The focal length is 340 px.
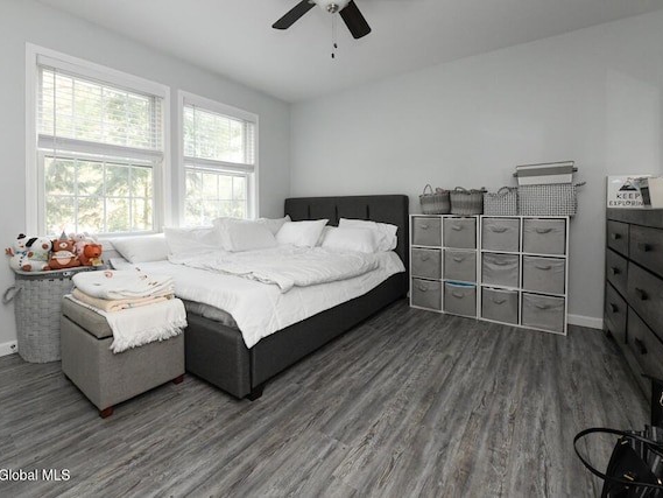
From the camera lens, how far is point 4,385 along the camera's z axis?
78.2 inches

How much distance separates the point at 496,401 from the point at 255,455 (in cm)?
130

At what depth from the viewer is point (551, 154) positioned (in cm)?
312

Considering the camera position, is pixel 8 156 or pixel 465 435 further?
pixel 8 156

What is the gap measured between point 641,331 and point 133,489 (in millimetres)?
2517

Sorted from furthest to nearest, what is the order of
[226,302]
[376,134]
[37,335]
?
[376,134]
[37,335]
[226,302]

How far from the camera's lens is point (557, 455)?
4.82ft

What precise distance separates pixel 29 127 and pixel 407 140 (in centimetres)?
343

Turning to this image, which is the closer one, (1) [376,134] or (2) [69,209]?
(2) [69,209]

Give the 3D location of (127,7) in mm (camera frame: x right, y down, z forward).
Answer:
(-1540, -1818, 2520)

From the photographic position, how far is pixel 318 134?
15.1 ft

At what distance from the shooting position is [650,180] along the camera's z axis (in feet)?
6.38

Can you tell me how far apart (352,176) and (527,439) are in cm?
336

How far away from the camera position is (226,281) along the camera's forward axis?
210 centimetres

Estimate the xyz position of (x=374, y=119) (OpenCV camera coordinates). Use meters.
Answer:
(0.51, -1.56, 4.12)

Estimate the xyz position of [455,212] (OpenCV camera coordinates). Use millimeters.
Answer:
(1189, -350, 3335)

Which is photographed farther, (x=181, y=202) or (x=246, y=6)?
(x=181, y=202)

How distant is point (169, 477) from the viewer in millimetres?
1319

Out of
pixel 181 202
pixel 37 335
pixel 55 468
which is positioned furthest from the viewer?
pixel 181 202

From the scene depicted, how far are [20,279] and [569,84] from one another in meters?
4.60

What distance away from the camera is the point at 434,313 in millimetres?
3463

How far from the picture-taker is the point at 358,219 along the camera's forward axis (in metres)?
4.06

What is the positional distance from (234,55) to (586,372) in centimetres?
387
